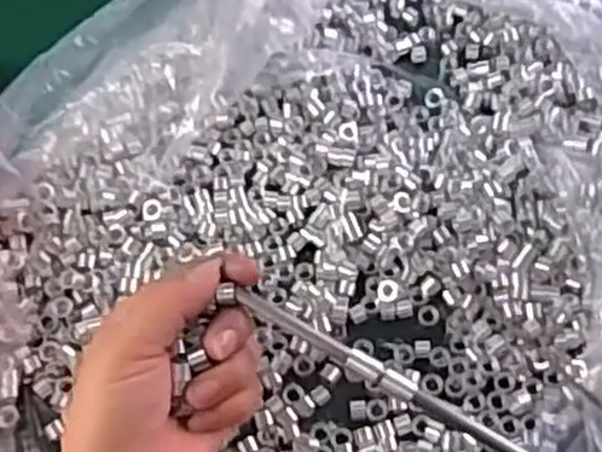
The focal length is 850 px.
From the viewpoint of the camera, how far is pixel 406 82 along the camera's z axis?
1.860ft

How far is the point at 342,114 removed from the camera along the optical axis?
1.787 ft

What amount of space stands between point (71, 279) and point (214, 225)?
89 millimetres

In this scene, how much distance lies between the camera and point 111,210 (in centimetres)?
52.0

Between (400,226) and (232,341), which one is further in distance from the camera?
(400,226)

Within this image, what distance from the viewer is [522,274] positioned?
19.05 inches

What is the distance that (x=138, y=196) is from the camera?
0.525m

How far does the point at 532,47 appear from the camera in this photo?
559 millimetres

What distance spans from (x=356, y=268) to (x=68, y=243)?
0.558 ft

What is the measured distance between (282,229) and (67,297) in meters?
0.133

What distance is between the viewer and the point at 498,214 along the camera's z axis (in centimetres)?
49.8

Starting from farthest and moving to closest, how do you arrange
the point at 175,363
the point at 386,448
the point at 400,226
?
the point at 400,226, the point at 386,448, the point at 175,363

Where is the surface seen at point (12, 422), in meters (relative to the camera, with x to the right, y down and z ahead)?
(-0.162, 0.111, 0.486)

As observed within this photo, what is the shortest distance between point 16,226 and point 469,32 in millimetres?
318

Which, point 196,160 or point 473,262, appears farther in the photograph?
point 196,160

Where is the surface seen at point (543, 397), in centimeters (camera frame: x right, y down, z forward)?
(13.4, 9.5, 46.2)

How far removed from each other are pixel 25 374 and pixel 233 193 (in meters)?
0.161

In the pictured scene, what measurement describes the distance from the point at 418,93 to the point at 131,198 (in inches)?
7.79

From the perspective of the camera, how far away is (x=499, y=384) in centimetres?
46.8

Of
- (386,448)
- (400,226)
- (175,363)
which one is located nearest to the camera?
(175,363)

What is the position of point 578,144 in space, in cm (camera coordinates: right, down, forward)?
(16.7, -4.9, 50.8)

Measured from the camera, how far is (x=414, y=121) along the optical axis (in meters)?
0.552

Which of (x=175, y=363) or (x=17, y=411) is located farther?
(x=17, y=411)
